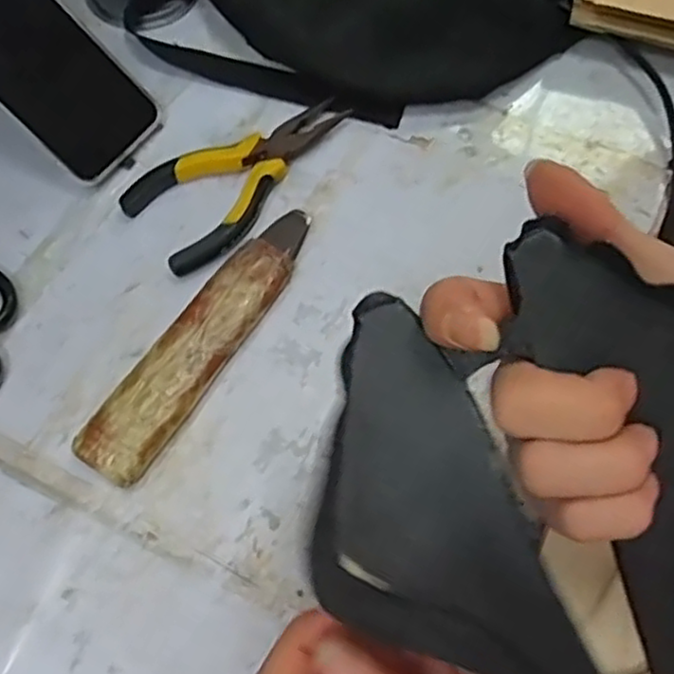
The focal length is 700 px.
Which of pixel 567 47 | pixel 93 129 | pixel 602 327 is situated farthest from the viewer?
pixel 567 47

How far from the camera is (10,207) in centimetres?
43.8

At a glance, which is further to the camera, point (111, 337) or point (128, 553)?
point (111, 337)

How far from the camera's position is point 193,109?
47.3 centimetres

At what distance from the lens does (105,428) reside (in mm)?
372

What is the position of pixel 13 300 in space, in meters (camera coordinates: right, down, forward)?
(-0.192, -0.021, 0.416)

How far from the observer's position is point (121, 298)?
419mm

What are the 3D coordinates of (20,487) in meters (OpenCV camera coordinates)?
(-0.169, 0.080, 0.373)

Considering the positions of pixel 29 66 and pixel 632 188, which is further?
pixel 632 188

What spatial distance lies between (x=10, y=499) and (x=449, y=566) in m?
0.25

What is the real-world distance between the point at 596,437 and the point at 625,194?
28.7 cm

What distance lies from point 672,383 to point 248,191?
275 millimetres

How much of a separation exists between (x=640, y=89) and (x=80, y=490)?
455 millimetres

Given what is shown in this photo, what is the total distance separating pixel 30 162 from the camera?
0.45 m

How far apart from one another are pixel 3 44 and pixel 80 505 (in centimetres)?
27.1

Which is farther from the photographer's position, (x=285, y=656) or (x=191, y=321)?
(x=191, y=321)

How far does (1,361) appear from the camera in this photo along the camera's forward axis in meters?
0.40

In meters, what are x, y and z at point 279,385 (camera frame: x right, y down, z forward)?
(-0.033, 0.028, 0.400)

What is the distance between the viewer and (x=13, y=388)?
39.4 centimetres

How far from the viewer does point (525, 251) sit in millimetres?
247

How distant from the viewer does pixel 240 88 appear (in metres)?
0.48

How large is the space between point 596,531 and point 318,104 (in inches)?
13.52

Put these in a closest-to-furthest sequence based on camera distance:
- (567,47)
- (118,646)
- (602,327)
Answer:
1. (602,327)
2. (118,646)
3. (567,47)
